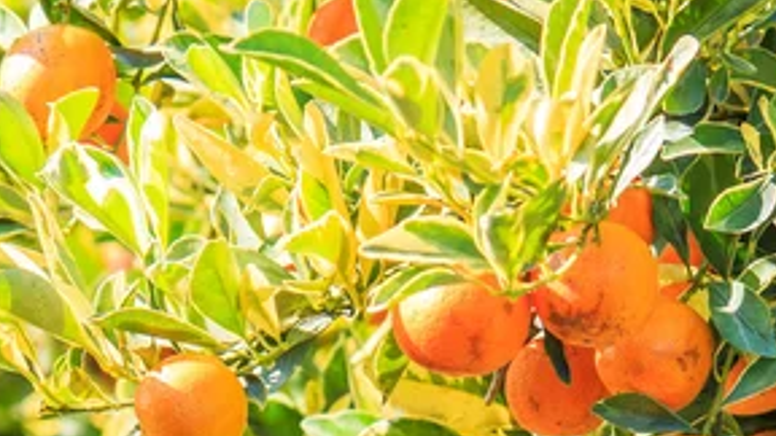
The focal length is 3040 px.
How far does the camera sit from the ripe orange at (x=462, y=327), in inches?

36 in

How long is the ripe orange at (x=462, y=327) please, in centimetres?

4 cm

